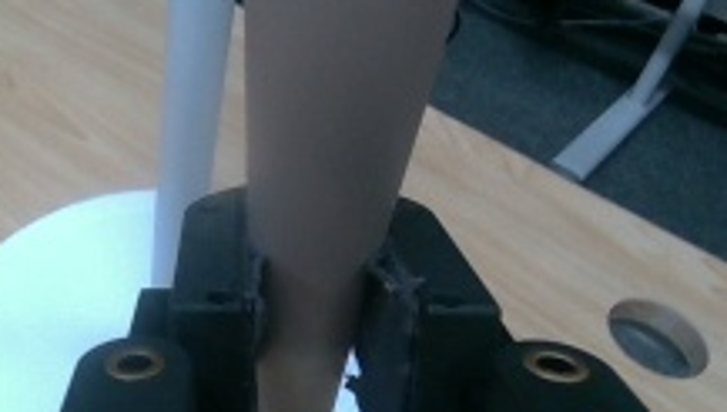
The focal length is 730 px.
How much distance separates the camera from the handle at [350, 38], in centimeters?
Approx. 6.5 centimeters
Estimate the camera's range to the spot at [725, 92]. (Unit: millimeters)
Approx. 1805 millimeters
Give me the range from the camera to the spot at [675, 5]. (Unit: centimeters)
Approx. 197.1 centimeters
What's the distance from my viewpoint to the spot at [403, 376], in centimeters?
Approx. 7.9 centimeters
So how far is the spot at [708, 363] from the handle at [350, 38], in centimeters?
Approx. 39.0 centimeters
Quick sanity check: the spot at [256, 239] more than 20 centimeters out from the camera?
No
